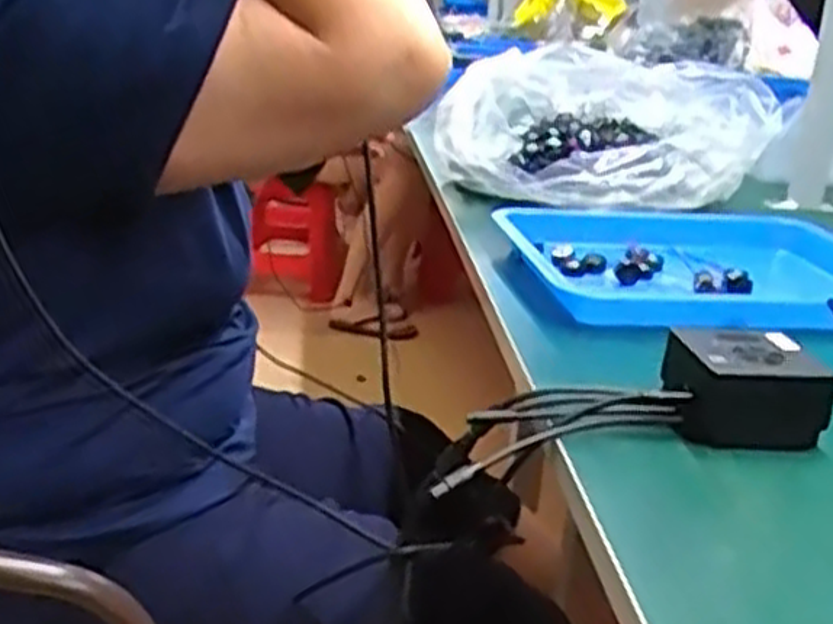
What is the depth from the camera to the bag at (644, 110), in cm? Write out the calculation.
Opposite edges: (433, 108), (760, 156)
Real size across the view ≈ 37.9 cm
Size in pixels = √((760 - 433)² + (156 - 108)²) = 331 px
Focal length ≈ 1000 px
Depth = focal length · real size / size in pixels = 1000 · 37.9 / 331 = 114.5 cm
